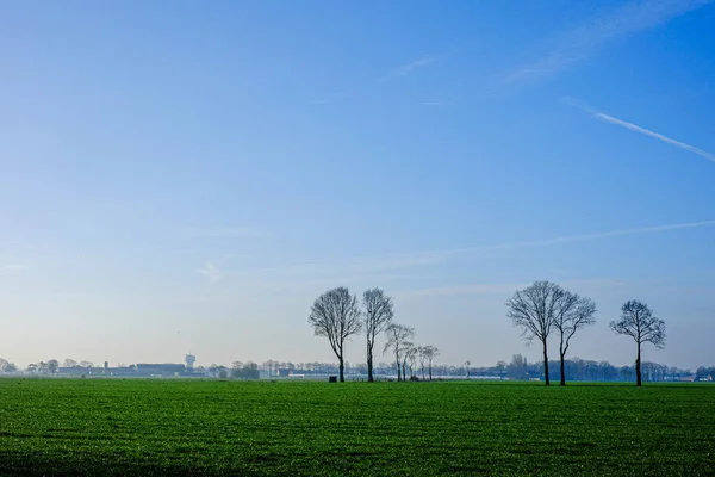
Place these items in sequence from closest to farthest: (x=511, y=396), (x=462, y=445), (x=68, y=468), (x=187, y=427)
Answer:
1. (x=68, y=468)
2. (x=462, y=445)
3. (x=187, y=427)
4. (x=511, y=396)

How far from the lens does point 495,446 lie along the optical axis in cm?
2608

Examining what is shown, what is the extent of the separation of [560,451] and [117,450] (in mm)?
15176

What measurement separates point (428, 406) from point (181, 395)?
22.5m

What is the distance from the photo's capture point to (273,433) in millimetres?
29453

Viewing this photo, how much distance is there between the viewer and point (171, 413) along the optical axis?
38.8 m

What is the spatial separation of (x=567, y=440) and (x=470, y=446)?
15.4 ft

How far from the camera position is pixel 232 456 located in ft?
75.5

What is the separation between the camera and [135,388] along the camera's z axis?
74.5 m

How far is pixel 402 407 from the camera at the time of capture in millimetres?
45656

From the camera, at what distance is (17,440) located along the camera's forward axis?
1009 inches

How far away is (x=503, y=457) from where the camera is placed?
2358 centimetres

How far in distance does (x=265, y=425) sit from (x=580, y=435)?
544 inches

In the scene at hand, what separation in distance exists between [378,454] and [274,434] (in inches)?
258

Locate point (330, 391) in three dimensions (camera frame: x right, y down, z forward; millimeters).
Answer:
(-2653, 15152, 71125)

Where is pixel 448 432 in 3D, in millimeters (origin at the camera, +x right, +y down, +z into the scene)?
(3882, 8246, 30609)

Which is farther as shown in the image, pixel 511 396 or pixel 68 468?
pixel 511 396

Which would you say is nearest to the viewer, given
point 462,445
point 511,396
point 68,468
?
point 68,468

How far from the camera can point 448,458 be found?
23297 mm

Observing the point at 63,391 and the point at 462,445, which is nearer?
the point at 462,445

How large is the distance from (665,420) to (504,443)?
15.3m

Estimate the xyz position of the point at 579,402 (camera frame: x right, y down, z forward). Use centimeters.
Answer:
(1670, 1231, 5400)

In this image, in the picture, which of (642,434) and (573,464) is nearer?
(573,464)
